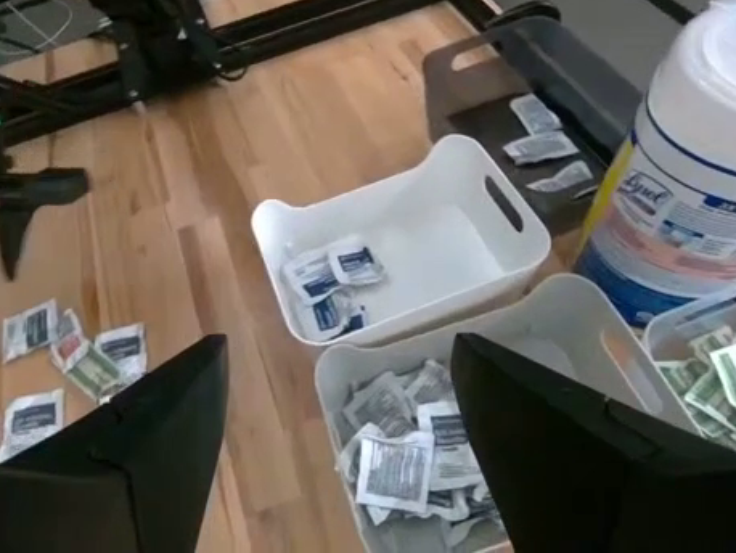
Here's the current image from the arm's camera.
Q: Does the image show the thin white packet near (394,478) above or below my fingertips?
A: below
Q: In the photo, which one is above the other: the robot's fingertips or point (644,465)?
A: the robot's fingertips
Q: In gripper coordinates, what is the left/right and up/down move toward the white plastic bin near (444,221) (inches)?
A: right 4.8 in and down 2.9 in
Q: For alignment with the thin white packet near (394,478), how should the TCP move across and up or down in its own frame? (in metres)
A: right 0.050 m and down 0.186 m
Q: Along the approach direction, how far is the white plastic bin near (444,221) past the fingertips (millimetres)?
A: 360 mm
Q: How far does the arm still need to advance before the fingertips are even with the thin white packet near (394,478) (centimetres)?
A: 16.3 cm
